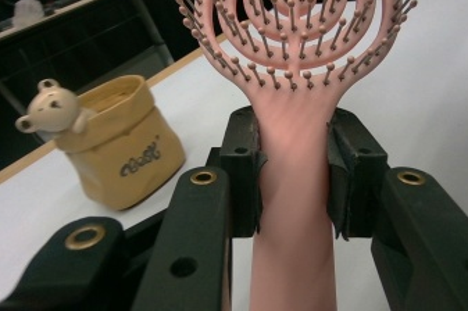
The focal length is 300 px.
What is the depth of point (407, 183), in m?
0.069
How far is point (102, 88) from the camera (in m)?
0.248
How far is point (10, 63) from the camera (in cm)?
131.2
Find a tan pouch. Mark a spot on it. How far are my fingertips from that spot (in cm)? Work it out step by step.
Where the fingertips would meet: at (297, 149), depth: about 11.2 cm
Tan pouch: at (127, 154), depth: about 21.6 cm
Ahead = object depth - fingertip depth = 21.6 - 11.2 = 10.4 cm
Right of the fingertips: about -11.3 cm
Down from the fingertips: about 0.5 cm
Straight-line distance = sqrt(ahead^2 + right^2 + down^2) = sqrt(10.4^2 + (-11.3)^2 + 0.5^2) = 15.4 cm
